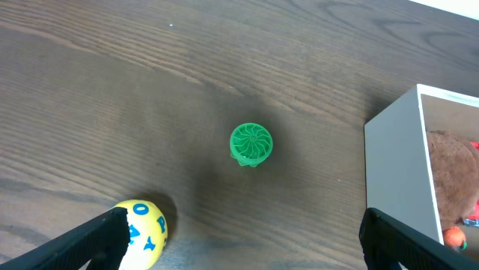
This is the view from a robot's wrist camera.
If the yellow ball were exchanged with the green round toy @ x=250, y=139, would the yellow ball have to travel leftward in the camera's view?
No.

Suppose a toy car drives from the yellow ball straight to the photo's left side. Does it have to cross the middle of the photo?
No.

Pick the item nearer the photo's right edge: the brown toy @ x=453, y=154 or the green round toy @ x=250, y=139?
The brown toy.

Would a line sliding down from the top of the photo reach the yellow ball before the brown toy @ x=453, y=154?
No.

